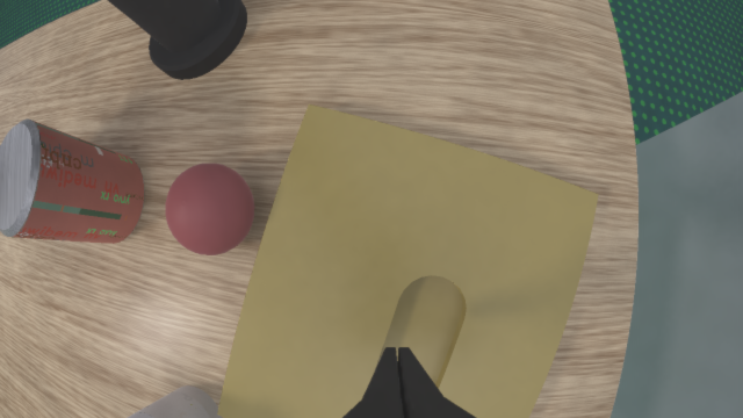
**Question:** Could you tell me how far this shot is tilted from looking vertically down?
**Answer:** 8 degrees

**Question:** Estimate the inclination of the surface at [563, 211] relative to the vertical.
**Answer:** 90 degrees

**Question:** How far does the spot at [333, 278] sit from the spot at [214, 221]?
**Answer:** 7 cm

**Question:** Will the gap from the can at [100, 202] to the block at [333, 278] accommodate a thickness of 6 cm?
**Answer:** yes

